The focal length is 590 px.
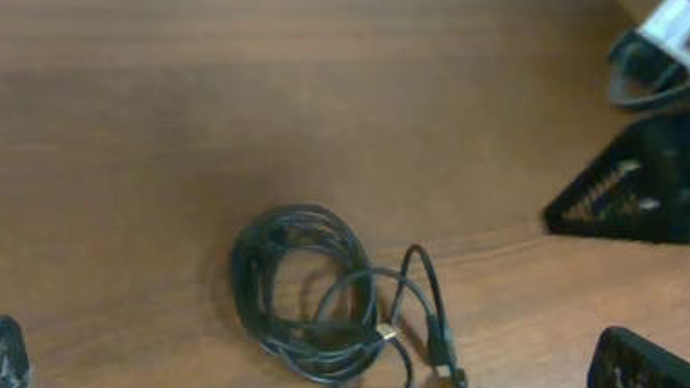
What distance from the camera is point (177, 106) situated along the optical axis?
55.7 cm

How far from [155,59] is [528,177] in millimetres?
439

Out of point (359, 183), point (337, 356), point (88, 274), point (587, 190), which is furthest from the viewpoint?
point (359, 183)

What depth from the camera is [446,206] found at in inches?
24.70

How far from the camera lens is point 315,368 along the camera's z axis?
48.0 centimetres

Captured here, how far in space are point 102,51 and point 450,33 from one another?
1.494 ft

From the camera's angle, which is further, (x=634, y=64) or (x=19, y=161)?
(x=19, y=161)

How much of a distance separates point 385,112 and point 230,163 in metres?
0.20

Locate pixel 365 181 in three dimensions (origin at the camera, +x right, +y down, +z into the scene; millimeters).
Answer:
(20, -14, 601)

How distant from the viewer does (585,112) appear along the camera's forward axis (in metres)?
0.82

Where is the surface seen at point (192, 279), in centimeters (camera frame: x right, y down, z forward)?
(-12.3, 6.8, 47.8)

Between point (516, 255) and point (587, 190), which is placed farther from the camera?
point (516, 255)

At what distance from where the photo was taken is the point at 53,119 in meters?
0.50

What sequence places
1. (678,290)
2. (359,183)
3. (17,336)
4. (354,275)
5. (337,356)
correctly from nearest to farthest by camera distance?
(17,336)
(337,356)
(354,275)
(359,183)
(678,290)

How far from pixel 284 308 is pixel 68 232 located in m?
0.18

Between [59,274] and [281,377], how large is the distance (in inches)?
7.32

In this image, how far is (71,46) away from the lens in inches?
21.47

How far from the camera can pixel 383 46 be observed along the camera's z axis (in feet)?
2.38

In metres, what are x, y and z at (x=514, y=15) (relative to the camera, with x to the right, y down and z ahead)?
(0.255, -0.270, 0.884)

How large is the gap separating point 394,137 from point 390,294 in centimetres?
18.5

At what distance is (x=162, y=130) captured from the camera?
0.54m

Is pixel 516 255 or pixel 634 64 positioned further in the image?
pixel 516 255

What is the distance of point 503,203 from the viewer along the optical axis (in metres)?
0.66
